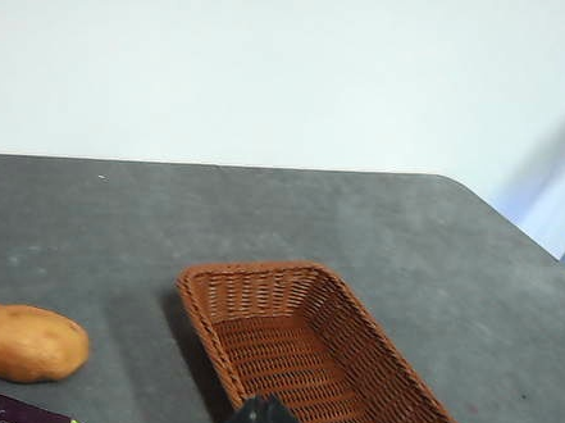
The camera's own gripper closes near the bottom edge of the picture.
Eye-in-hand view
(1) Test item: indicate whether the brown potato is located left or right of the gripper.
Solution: left
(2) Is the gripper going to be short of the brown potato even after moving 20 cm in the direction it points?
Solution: yes
